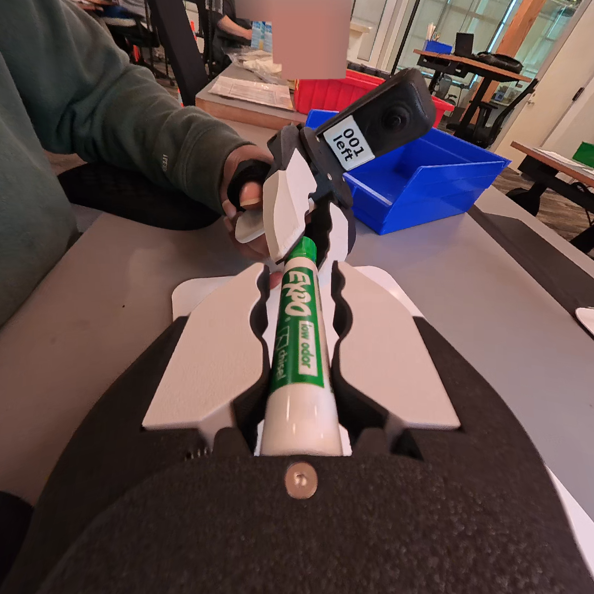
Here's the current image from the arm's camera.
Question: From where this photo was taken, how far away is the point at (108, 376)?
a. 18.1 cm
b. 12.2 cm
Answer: a

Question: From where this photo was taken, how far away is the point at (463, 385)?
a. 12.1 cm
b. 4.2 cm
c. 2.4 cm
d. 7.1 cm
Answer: d

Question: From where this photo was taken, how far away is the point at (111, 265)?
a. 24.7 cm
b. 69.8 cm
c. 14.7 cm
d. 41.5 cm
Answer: a

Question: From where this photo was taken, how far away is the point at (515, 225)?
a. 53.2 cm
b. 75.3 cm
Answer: a

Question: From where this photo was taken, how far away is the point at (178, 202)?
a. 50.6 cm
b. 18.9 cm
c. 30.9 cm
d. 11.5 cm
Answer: c

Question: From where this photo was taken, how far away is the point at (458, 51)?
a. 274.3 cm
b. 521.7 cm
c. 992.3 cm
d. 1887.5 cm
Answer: a

